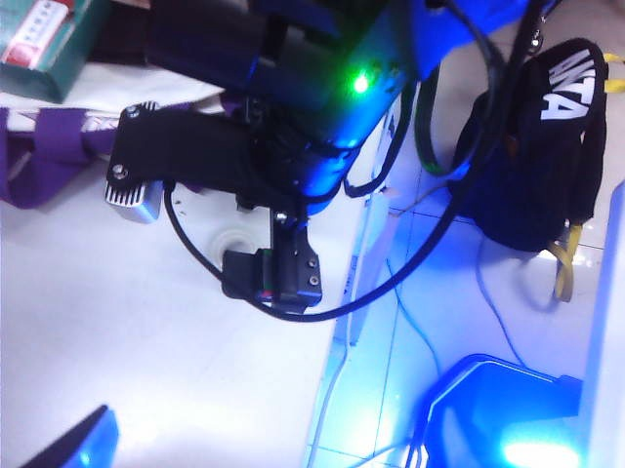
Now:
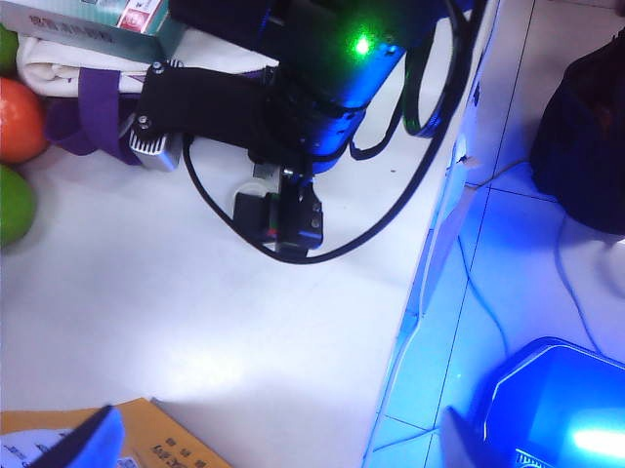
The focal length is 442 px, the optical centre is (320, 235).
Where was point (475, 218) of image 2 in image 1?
[401, 242]
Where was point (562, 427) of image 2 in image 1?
[495, 442]
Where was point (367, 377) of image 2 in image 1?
[292, 425]
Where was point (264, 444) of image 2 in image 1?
out of view
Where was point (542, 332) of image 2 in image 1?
[470, 350]
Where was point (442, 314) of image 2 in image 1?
[376, 338]
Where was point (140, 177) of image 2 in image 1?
[36, 221]
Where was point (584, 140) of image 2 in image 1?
[494, 166]
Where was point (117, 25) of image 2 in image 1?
[2, 60]
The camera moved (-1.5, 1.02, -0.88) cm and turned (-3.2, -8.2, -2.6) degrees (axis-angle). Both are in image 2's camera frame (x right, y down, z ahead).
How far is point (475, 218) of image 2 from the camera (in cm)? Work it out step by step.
Same point in image 1: (401, 242)
Lens distortion: small
With the camera's turn undone = (401, 242) rotated by (3.2, 8.2, 2.6) degrees = (469, 222)
Shift in x = 469 − 475 = -6 px, too small to triangulate
Depth ≈ 111.6 cm
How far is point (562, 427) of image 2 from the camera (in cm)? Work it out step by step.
Same point in image 1: (495, 442)
Lens distortion: small
With the camera's turn undone = (495, 442) rotated by (3.2, 8.2, 2.6) degrees = (558, 435)
Shift in y = 435 − 427 = 8 px, too small to triangulate
Depth ≈ 87.1 cm
